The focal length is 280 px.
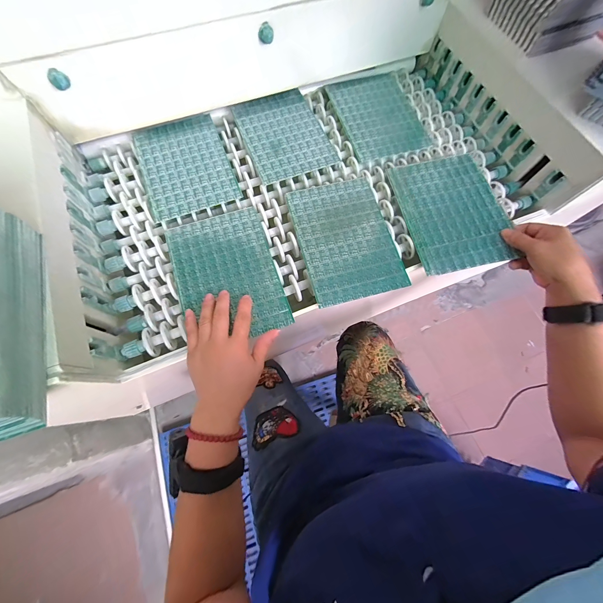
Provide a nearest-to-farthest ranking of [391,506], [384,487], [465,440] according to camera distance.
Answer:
[391,506], [384,487], [465,440]

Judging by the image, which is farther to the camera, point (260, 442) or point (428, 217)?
point (260, 442)

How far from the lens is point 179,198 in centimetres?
43.8

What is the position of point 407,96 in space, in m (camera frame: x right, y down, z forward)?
(0.211, -0.409, 0.539)

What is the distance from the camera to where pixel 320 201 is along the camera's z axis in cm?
44.2

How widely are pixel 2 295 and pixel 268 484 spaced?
1.493 ft

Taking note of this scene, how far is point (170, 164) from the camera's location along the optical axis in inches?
18.17

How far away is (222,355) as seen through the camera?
332 mm

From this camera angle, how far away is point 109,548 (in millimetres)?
1165

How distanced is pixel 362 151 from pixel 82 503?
87.13 inches

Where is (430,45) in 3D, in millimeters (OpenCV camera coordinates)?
(256, -510, 536)

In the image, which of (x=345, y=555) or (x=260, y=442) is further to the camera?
(x=260, y=442)

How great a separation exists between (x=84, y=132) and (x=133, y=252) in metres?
0.218

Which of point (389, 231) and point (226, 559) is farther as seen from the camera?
point (389, 231)

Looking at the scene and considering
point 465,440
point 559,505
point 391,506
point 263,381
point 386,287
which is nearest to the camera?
point 559,505

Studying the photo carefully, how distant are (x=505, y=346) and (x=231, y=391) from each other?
60.69 inches

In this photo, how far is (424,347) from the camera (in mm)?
1291

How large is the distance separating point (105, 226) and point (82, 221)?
0.114ft

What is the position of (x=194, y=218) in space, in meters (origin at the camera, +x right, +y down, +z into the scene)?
(-0.169, -0.133, 0.438)

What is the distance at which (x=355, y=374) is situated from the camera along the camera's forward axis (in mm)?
643

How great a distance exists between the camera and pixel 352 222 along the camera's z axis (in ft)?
1.414

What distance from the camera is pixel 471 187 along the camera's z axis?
448mm

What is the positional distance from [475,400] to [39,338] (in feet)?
4.950
